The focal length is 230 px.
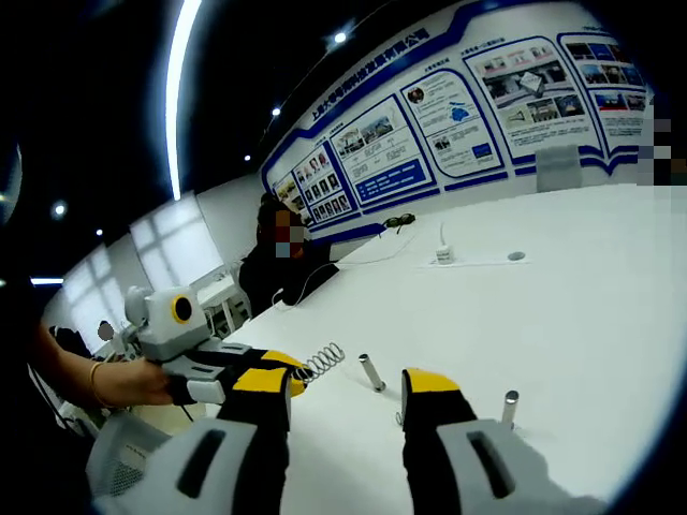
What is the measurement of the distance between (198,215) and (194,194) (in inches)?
18.33

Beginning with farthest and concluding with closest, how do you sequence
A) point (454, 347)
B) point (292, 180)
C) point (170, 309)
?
1. point (292, 180)
2. point (454, 347)
3. point (170, 309)

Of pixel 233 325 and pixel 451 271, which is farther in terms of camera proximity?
pixel 233 325

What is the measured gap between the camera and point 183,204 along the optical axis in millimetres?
3647

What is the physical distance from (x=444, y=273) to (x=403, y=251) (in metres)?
0.267

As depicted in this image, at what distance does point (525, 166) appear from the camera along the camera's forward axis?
4.478 feet

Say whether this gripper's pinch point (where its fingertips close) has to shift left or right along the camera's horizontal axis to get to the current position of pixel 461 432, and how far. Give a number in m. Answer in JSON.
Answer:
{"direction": "right", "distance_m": 0.032}

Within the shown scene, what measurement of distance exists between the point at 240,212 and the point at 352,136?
10.116 feet

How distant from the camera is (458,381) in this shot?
0.208m

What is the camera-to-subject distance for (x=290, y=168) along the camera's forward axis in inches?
144.69

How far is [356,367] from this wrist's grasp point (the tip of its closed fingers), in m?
0.207

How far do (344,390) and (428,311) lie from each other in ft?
0.630

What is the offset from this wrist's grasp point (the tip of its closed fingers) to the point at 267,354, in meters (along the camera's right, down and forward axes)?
(-0.077, 0.020, 0.060)

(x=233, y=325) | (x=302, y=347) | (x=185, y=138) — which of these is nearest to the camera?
(x=302, y=347)

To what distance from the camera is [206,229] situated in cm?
395.2

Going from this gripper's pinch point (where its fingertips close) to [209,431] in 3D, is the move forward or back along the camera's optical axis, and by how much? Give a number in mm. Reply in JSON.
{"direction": "back", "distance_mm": 81}

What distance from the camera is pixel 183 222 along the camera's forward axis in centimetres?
365.6

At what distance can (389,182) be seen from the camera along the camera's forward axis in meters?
2.533

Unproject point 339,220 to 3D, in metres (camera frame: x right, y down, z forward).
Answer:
(-0.123, -0.704, 3.508)

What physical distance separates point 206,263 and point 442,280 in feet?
15.202

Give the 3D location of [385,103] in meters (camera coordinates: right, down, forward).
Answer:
(0.412, -1.740, 1.950)

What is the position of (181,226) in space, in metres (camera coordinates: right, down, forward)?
(-3.361, -0.778, 3.638)

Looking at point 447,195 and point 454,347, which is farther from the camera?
point 447,195

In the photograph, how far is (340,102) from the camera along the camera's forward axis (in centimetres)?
229.4

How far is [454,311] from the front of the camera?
32.9 cm

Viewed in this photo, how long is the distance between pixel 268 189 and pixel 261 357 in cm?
501.5

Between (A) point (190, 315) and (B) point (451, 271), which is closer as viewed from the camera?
(A) point (190, 315)
